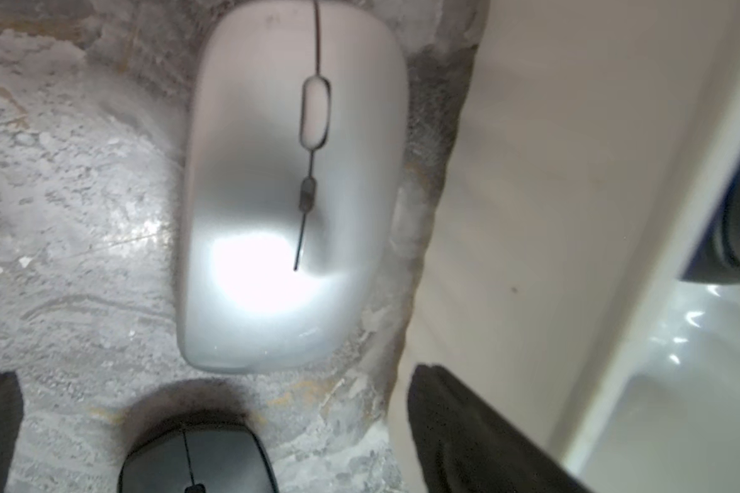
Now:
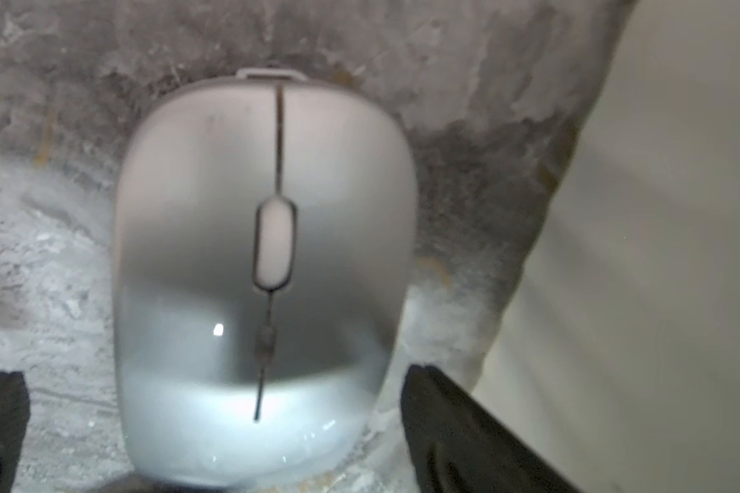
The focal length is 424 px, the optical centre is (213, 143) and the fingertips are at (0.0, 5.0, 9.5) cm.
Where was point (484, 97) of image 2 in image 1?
[445, 27]
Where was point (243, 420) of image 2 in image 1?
[284, 270]
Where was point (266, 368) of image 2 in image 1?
[307, 216]
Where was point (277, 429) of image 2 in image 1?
[309, 281]
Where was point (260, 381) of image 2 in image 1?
[297, 230]
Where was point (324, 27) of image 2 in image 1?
out of view
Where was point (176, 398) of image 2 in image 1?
[231, 249]
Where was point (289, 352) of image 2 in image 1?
[323, 203]
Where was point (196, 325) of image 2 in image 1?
[252, 184]
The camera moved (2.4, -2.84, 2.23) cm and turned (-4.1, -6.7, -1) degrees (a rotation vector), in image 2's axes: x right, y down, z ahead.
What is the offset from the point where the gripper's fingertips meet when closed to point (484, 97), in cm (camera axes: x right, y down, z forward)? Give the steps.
Match in image 1: (445, 27)
Lens distortion: small
Corrected for the turn = (445, 27) rotated by (4.1, 6.7, 1) degrees = (523, -12)
Shift in y = -12 - 97 = -109 px
Pixels from centre = -12 - 143 = -155 px
Depth = (focal length * move down - pixels from centre * move ahead) / shift = (424 * (-2.84) - (-155) * 2.23) / (-109) = (-1204.16 - (-345.65)) / (-109) = -858.51 / (-109) = 7.9 cm
Right of the camera = (x - centre x) * depth / focal length = (484 - 213) * 7.9 / 424 = 5.0 cm
Down from the camera = (y - centre y) * depth / focal length = (97 - 143) * 7.9 / 424 = -0.9 cm
Offset = (right, down, depth) - fingertips = (5.0, -0.9, 7.9) - (0.0, 5.0, 9.5) = (5.0, -5.9, -1.6) cm
Between the fingers? no
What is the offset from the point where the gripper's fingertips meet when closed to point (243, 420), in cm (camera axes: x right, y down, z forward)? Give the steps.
Match in image 1: (284, 270)
Lens distortion: small
Corrected for the turn = (284, 270) rotated by (4.1, 6.7, 1) degrees = (332, 242)
Shift in y = 242 - 420 = -178 px
Pixels from centre = 242 - 143 = 99 px
Depth = (focal length * move down - pixels from centre * move ahead) / shift = (424 * (-2.84) - 99 * 2.23) / (-178) = (-1204.16 - 220.77) / (-178) = -1424.93 / (-178) = 8.0 cm
Right of the camera: about 0.6 cm
Down from the camera: about 4.9 cm
Offset = (right, down, depth) - fingertips = (0.6, 4.9, 8.0) - (0.0, 5.0, 9.5) = (0.6, -0.1, -1.5) cm
Between the fingers? yes
